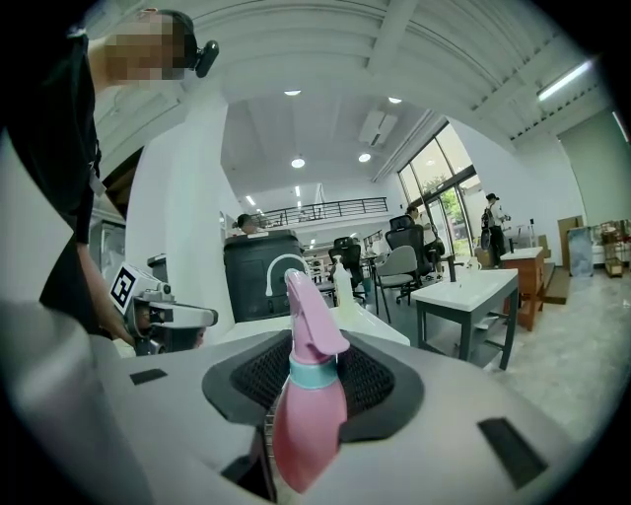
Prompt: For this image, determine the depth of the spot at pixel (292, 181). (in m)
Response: 5.86 meters

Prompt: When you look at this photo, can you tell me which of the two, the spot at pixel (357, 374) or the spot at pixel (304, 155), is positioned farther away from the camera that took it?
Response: the spot at pixel (304, 155)

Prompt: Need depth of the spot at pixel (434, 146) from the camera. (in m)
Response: 3.62 meters

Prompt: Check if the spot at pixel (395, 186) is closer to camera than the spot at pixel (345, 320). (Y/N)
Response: N

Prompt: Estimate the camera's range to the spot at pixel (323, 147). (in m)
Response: 4.85 meters

